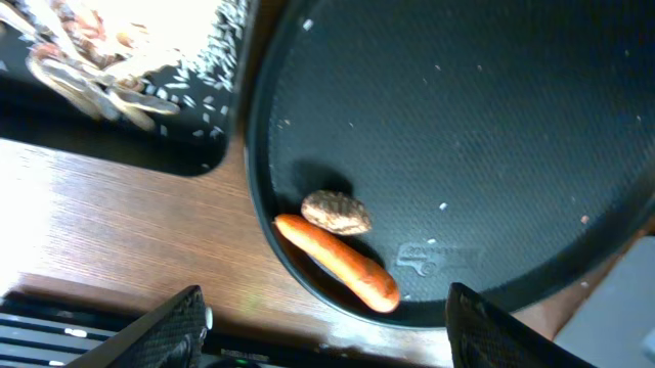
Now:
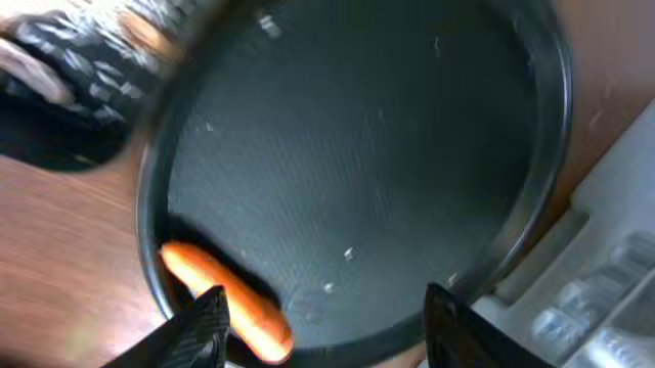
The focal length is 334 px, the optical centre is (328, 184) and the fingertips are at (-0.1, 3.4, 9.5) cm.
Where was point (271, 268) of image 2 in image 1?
[372, 229]
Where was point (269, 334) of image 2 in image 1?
[374, 288]
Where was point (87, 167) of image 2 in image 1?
[209, 169]
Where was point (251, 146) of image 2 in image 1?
[324, 129]
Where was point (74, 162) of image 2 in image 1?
[200, 168]
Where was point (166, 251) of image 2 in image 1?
[278, 222]
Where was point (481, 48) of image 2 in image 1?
out of view
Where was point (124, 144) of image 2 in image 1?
[227, 149]
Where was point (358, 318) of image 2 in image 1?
[477, 270]
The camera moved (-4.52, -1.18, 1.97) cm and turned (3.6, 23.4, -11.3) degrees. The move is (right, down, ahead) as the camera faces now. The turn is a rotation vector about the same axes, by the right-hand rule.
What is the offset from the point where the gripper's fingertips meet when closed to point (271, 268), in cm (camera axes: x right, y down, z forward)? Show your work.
Match in image 1: (372, 229)
Lens distortion: small
Corrected for the turn = (372, 229) rotated by (-3.6, -23.4, 11.3) degrees = (221, 247)
Shift in x = 221 - 271 = -50 px
Pixels from centre = 221 - 328 = -107 px
Depth = (focal length * move right - pixels from centre * move ahead) / shift = (334 * (-4.52) - (-107) * 1.97) / (-50) = (-1509.68 - (-210.79)) / (-50) = -1298.89 / (-50) = 26.0 cm
Right of the camera = (x - centre x) * depth / focal length = (271 - 328) * 26.0 / 334 = -4.4 cm
Down from the camera = (y - centre y) * depth / focal length = (268 - 184) * 26.0 / 334 = 6.5 cm
From the fingertips = (right, down, depth) - fingertips = (-4.4, 6.5, 26.0) - (-0.1, 3.4, 9.5) = (-4.3, 3.1, 16.5) cm
Would the fingertips close on that exact spot? no
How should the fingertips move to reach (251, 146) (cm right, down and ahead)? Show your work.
Match in image 1: (324, 129)
Lens distortion: small
Corrected for the turn = (324, 129) rotated by (-3.6, -23.4, 11.3) degrees = (191, 133)
Shift in x = 191 - 251 = -60 px
Pixels from centre = 191 - 328 = -137 px
Depth = (focal length * move right - pixels from centre * move ahead) / shift = (334 * (-4.52) - (-137) * 1.97) / (-60) = (-1509.68 - (-269.89)) / (-60) = -1239.79 / (-60) = 20.7 cm
Right of the camera = (x - centre x) * depth / focal length = (251 - 328) * 20.7 / 334 = -4.8 cm
Down from the camera = (y - centre y) * depth / focal length = (146 - 184) * 20.7 / 334 = -2.4 cm
From the fingertips = (right, down, depth) - fingertips = (-4.8, -2.4, 20.7) - (-0.1, 3.4, 9.5) = (-4.7, -5.8, 11.2) cm
Would the fingertips close on that exact spot? no
